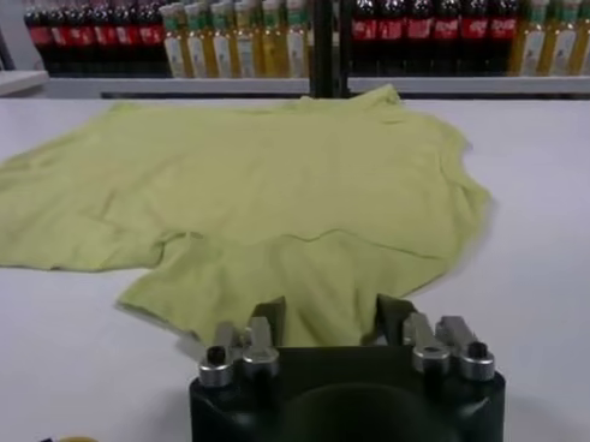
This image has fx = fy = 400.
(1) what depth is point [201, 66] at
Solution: The camera is 1202 millimeters from point [201, 66].
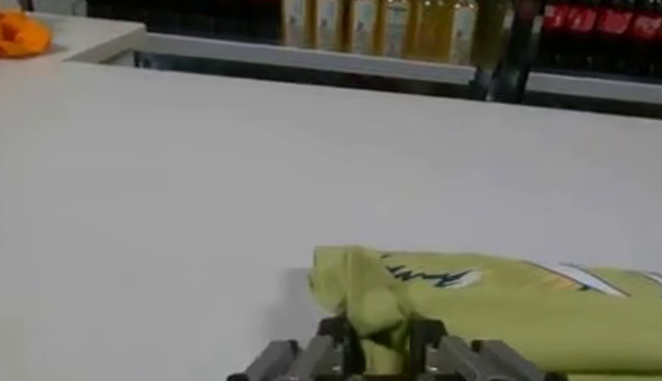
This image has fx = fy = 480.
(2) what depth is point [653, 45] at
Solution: The camera is 1058 millimeters from point [653, 45].
